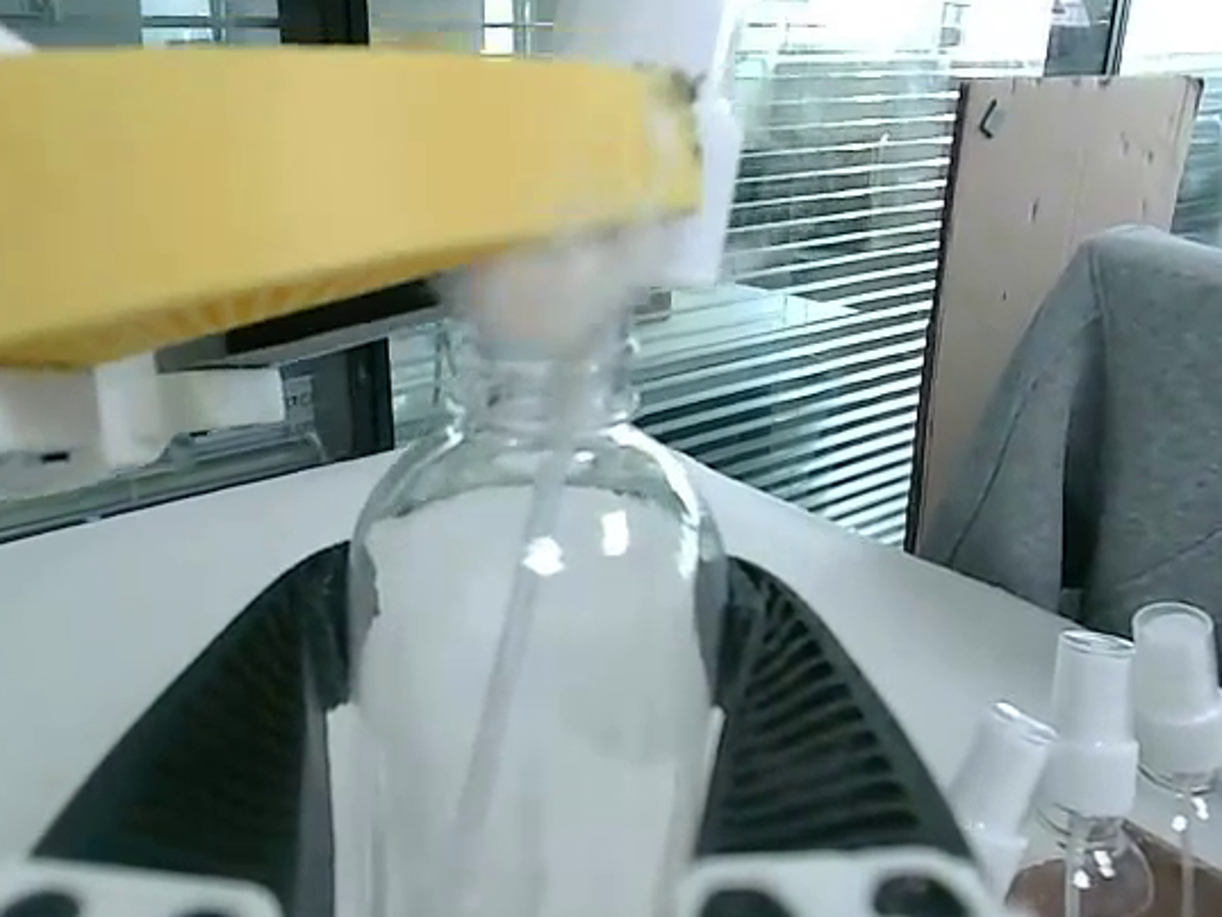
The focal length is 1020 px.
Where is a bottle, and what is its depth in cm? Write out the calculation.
Pixel: (549, 886)
Opposite edges: (353, 653), (715, 653)
Size in the image = 715 - 353 = 362 px
Actual size ~ 4.4 cm
Depth = focal length * actual size / size in the image = 1020 * 4.4 / 362 = 12.4 cm
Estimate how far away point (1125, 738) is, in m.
0.26
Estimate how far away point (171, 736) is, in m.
0.10
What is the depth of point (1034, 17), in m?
1.15
